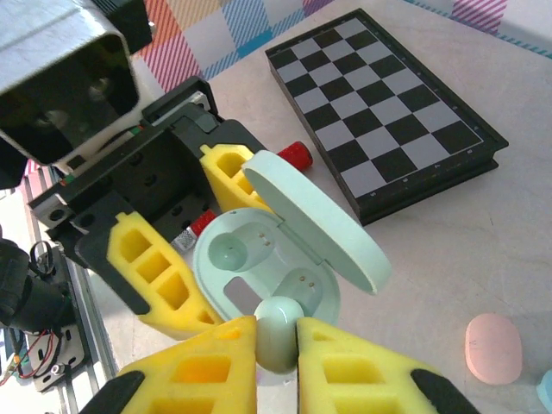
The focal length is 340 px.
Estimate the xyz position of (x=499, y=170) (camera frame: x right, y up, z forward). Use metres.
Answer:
(0.274, 0.045, 0.403)

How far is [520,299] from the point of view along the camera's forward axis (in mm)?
329

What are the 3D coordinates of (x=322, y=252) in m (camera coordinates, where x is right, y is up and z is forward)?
(0.017, -0.015, 0.114)

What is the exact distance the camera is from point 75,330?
431 millimetres

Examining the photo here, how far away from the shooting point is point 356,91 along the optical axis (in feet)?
1.553

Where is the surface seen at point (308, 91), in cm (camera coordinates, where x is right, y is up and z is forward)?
(5.4, 17.2, 49.9)

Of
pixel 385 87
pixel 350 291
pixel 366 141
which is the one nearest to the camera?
pixel 350 291

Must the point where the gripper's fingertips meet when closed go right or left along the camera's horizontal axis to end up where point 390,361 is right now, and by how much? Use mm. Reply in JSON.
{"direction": "right", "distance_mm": 22}

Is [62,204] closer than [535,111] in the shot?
Yes

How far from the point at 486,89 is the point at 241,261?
49.9 centimetres

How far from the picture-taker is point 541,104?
1.425 ft

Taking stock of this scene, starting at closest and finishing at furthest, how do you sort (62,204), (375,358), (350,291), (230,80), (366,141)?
(375,358) < (62,204) < (350,291) < (366,141) < (230,80)

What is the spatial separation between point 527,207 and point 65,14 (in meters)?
0.445

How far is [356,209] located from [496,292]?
164 millimetres

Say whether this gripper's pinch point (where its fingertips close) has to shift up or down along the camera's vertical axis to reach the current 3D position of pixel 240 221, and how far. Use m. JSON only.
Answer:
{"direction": "up", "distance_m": 0.030}

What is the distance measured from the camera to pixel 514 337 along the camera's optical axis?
294mm

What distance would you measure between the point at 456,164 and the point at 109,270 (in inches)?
14.74

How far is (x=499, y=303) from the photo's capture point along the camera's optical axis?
0.332 m

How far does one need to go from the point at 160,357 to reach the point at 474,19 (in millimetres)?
689

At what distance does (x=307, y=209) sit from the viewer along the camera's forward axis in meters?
0.093

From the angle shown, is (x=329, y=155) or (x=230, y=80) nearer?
(x=329, y=155)

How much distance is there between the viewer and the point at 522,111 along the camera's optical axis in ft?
1.432

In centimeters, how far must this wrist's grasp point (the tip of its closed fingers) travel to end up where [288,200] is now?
3.8

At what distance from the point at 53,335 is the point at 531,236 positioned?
57.7 centimetres

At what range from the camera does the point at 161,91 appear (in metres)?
0.678

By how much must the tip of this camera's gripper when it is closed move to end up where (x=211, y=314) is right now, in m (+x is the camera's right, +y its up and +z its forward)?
(-0.023, -0.003, 0.030)

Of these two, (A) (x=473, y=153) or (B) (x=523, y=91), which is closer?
(A) (x=473, y=153)
